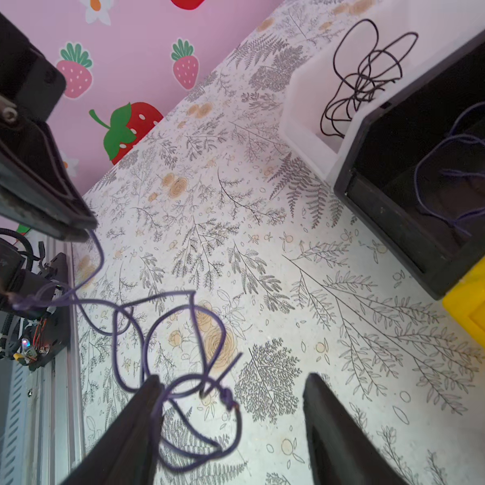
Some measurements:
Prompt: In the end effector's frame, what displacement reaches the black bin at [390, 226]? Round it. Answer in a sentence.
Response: Travel 0.12 meters right, 0.00 meters up and 0.13 meters forward.

